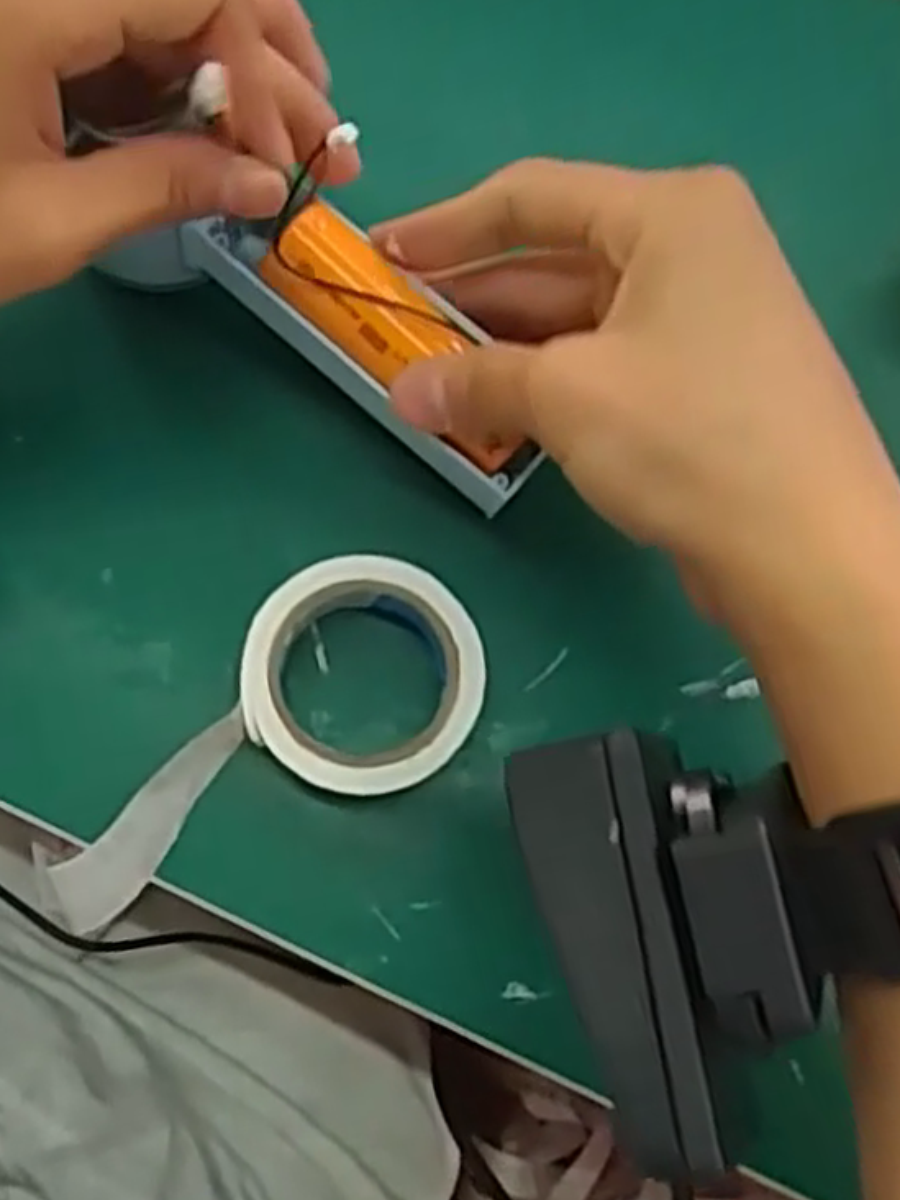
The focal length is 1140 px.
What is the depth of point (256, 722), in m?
0.26
